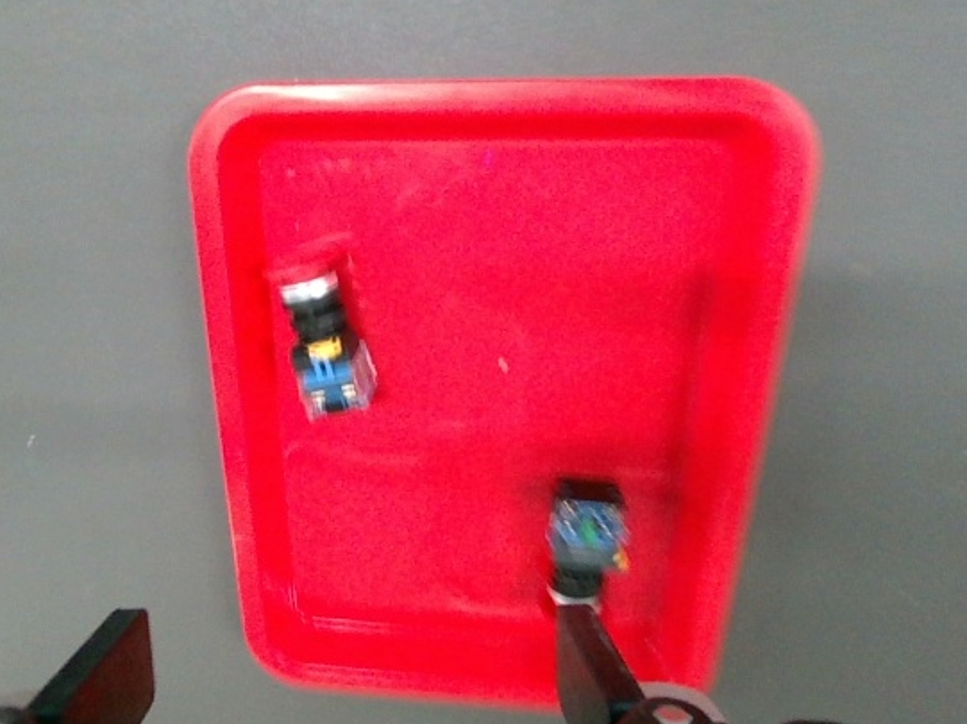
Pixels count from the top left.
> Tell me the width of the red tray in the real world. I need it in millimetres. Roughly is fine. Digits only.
266
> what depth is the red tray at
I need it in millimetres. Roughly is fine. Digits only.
325
